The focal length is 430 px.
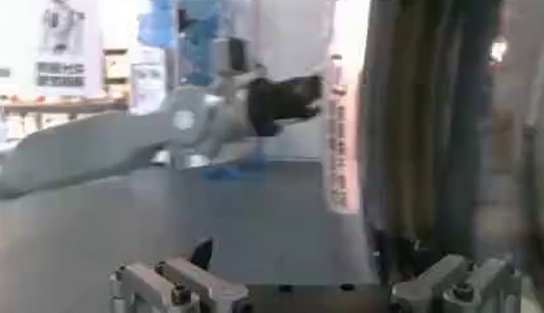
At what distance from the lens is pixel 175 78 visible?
318.4 centimetres

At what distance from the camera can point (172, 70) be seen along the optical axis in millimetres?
3175

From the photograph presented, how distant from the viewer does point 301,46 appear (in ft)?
10.739

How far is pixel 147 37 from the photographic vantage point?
315.1cm

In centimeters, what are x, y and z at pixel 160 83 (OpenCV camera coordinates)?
(-83.4, -54.6, 318.9)

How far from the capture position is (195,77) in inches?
125.17

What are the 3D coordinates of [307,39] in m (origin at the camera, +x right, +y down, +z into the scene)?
(0.275, -0.909, 3.261)

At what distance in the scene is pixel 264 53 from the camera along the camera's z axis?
332.9 cm

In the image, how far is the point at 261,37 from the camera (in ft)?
10.876

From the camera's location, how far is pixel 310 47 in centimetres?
326.3

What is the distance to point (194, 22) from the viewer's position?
10.211 ft
